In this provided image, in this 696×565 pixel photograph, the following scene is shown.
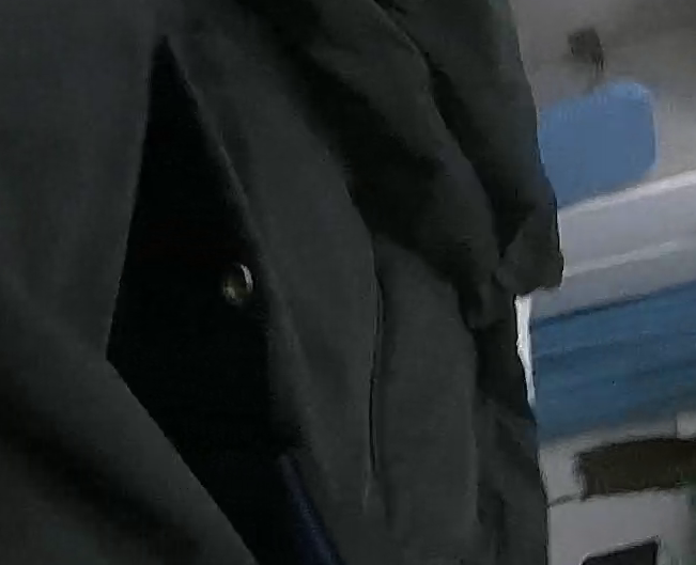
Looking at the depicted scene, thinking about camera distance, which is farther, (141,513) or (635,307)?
(635,307)

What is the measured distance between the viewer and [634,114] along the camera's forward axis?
48.27 inches

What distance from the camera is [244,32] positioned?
228 millimetres

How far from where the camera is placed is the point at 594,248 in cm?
176.0

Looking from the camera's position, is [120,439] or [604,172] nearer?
[120,439]

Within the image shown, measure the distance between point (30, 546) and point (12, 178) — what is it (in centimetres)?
5.4

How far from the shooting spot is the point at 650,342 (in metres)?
2.096

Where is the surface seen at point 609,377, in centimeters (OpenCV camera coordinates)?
(92.7, 30.9, 214.4)

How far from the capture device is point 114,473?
3.41 inches

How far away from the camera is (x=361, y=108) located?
10.23 inches

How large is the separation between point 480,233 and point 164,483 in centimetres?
28.9

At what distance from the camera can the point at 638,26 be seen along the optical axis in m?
1.581

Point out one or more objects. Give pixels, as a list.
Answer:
- snap button (234,283)

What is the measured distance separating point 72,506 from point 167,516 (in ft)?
0.046

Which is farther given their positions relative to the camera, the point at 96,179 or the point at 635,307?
the point at 635,307

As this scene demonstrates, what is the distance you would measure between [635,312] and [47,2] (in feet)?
7.544

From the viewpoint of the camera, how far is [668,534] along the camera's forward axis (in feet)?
6.226

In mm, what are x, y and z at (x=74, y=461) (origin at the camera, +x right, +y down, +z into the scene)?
(-38, 26, 85)
